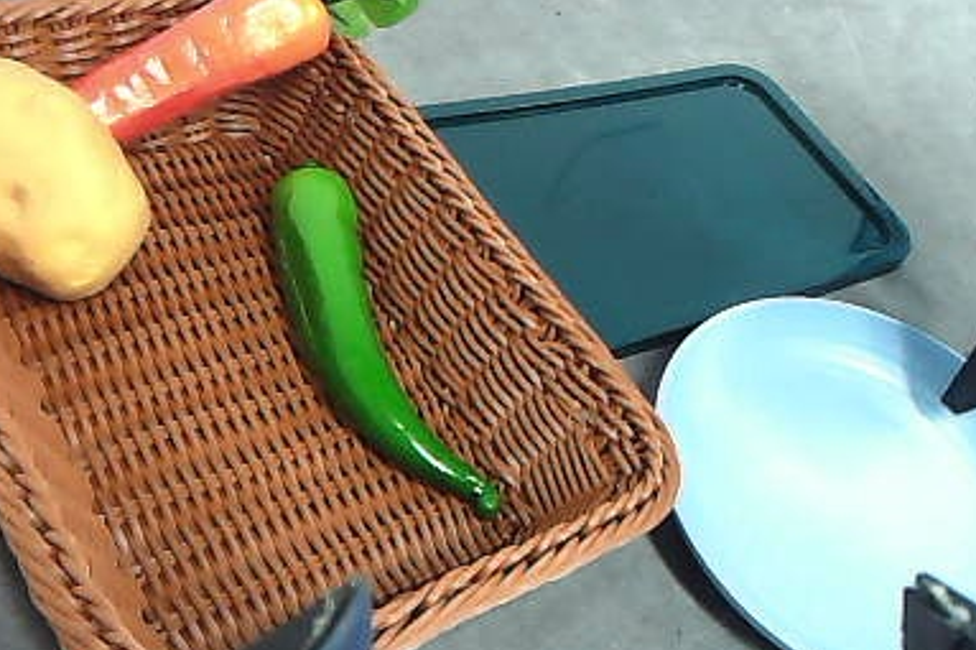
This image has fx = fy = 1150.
### For the dark green pepper near [347, 322] to switch to the other side of the gripper, must it move right or left in the camera's view?
Right.

### Would light from a torch held at the carrot near [205, 47] have to travel right or left across the picture to reach the potato near [14, 169]?
Left.

### Which way, left or right in the camera's view, would the potato near [14, 169] move if kicked on the side turned away from the dark green pepper near [347, 322]?
Right.

### Looking at a transparency of this image from its reverse side, is the carrot near [205, 47] to the right or left?
Right.

### If a marble started at the wicker basket near [36, 511] and rolled straight toward the left edge of the photo, would it cross the photo's centre line?
No.

